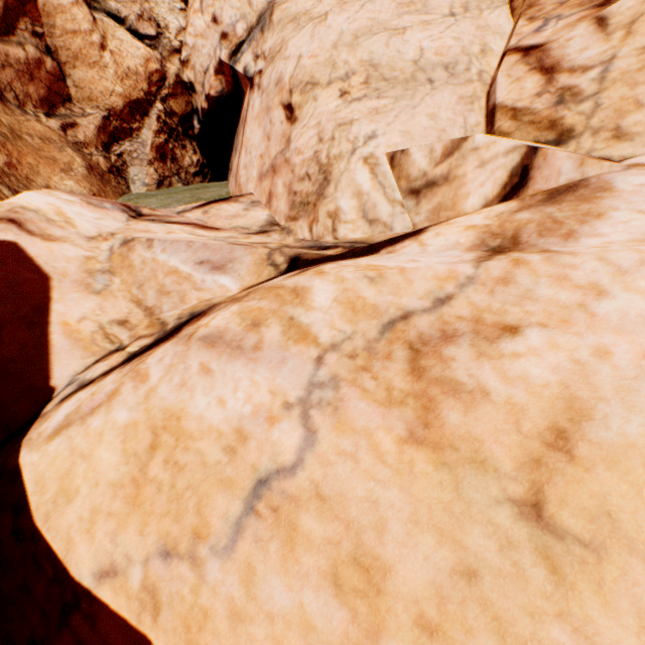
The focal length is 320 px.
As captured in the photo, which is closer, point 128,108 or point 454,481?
point 454,481

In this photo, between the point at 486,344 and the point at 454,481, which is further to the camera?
the point at 486,344

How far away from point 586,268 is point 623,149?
4096 mm

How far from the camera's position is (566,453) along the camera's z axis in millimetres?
2234

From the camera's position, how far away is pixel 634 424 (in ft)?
7.12

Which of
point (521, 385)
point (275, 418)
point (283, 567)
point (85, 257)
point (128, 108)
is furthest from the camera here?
point (128, 108)

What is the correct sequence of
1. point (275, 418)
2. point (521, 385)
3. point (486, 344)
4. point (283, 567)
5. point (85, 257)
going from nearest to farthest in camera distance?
point (283, 567) → point (521, 385) → point (486, 344) → point (275, 418) → point (85, 257)

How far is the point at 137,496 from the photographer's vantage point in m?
2.91

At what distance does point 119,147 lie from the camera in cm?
1423

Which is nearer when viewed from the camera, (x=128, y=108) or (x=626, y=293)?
(x=626, y=293)

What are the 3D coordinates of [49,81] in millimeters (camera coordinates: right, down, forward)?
(-9833, -8706, 11633)

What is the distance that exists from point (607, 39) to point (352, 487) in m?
8.31

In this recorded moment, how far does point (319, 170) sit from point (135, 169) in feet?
39.7

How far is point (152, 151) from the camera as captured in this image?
14.9 m

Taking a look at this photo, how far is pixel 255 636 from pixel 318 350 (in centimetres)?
231

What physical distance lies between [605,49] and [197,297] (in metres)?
8.30

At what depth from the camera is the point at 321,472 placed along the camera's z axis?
8.82ft

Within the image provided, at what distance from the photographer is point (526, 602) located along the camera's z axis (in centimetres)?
195

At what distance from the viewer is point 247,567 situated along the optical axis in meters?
2.40

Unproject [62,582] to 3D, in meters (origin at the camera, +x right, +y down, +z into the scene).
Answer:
(-2.22, 2.22, 2.76)

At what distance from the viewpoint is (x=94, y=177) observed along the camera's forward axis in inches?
496

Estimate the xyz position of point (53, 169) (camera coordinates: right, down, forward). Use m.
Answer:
(-9.15, -5.20, 10.98)

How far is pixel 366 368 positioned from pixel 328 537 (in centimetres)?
145
